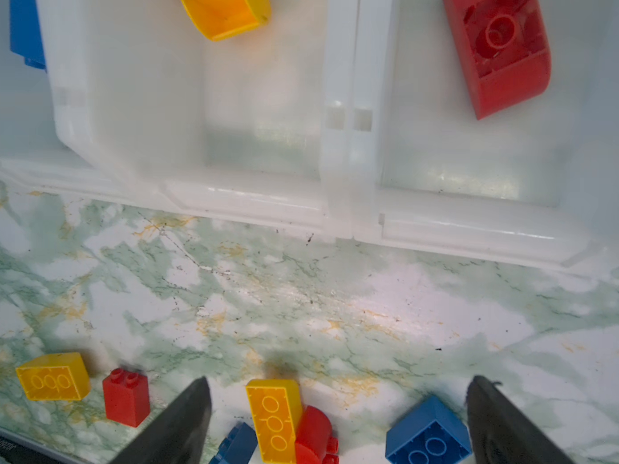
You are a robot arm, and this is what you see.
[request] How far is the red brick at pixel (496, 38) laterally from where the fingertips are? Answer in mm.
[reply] right 75 mm
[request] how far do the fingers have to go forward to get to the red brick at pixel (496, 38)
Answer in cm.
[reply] 9.7 cm
